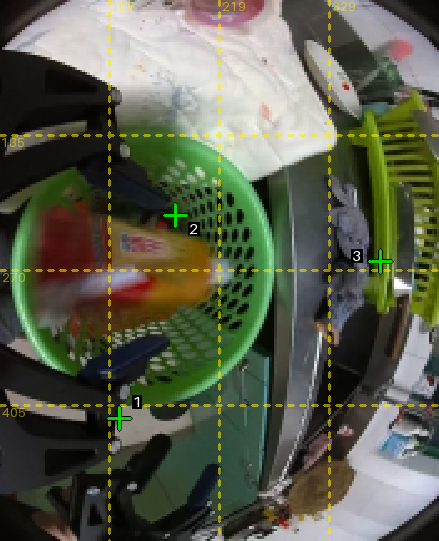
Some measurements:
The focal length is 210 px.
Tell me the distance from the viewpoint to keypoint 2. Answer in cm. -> 32.7 cm
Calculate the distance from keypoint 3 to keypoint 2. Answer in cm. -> 37.1 cm
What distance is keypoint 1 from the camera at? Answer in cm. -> 79.0 cm
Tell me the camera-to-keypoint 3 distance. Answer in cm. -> 29.4 cm
